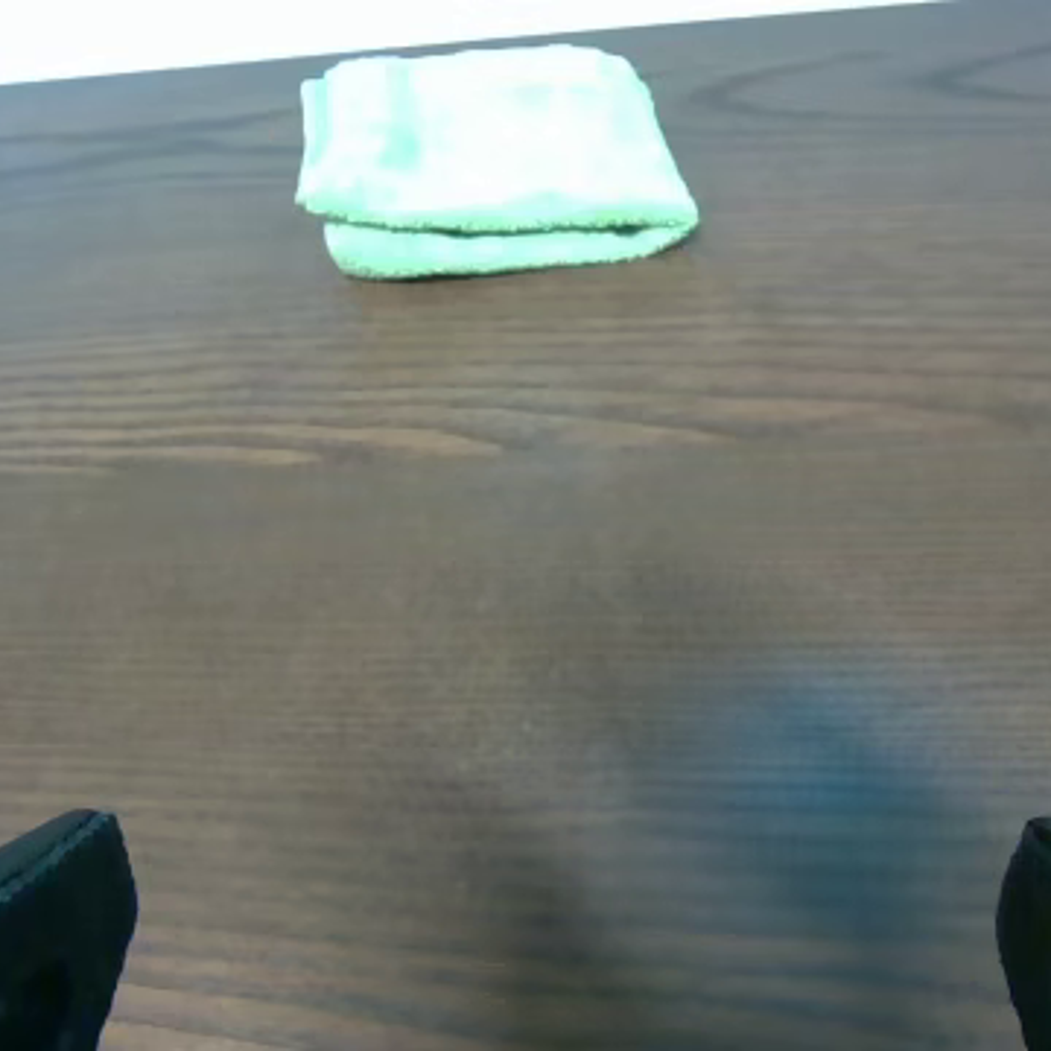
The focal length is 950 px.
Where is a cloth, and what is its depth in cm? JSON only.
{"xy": [486, 159], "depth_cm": 38.5}
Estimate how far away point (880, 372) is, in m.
0.324
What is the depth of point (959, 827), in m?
0.218
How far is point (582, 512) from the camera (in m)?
0.295
